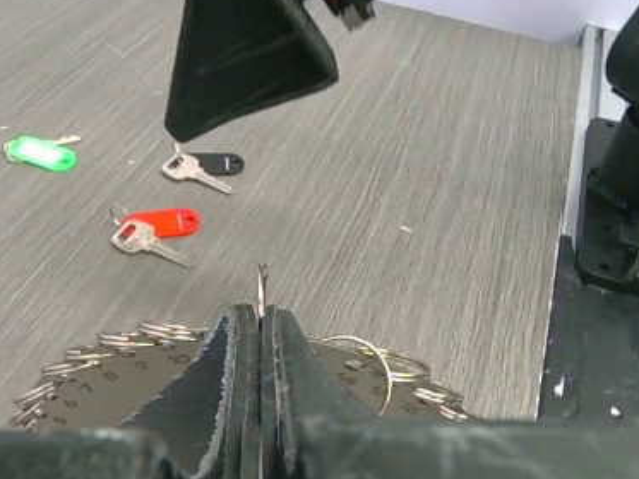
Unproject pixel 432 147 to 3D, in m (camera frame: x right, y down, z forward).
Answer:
(0.085, -0.069, 0.517)

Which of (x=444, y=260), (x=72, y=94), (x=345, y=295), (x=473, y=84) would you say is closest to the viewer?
(x=345, y=295)

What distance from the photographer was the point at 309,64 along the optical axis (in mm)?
252

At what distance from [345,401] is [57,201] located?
1.223 ft

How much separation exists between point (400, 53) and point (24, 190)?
36.3cm

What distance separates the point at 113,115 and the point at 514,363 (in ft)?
1.088

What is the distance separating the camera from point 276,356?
0.111m

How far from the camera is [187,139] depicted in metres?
0.278

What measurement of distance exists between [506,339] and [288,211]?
0.512 ft

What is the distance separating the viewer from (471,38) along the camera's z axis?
0.673 m

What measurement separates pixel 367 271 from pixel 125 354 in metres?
0.255

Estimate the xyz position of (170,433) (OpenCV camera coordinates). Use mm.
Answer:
(-18, 23, 78)

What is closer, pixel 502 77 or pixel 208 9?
pixel 208 9

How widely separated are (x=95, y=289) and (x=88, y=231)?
0.049 m

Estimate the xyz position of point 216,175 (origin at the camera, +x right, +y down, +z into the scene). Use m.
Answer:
(-0.071, -0.044, 0.458)

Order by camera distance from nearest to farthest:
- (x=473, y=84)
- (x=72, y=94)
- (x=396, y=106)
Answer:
1. (x=72, y=94)
2. (x=396, y=106)
3. (x=473, y=84)

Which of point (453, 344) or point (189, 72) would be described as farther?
point (453, 344)

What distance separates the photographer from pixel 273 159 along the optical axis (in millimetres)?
480

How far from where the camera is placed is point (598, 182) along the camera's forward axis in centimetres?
47.4

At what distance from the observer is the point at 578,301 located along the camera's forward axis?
409mm

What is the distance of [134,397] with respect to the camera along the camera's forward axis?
16.4cm

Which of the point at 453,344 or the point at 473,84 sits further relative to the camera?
the point at 473,84

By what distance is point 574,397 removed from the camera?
0.355 m
